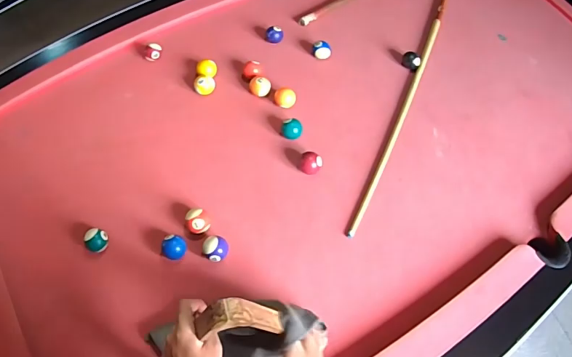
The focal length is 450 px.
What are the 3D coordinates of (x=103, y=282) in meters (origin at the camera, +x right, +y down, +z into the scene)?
(-0.326, 0.183, 0.739)

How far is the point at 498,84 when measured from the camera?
1.097 metres

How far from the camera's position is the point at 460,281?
0.797m

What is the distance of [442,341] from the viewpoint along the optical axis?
2.307 feet

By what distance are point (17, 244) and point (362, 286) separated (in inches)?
26.08

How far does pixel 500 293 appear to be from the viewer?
2.468ft

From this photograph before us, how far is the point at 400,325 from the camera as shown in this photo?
753 mm

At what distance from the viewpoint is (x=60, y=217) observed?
0.799 metres

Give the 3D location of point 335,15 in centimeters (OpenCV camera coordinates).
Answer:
(14.9, -44.8, 116.6)

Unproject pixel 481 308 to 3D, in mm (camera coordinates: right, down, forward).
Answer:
(365, 214, 735)

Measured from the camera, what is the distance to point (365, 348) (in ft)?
2.376

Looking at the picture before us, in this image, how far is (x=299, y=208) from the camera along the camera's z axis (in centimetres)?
84.6

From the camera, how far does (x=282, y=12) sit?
3.839ft
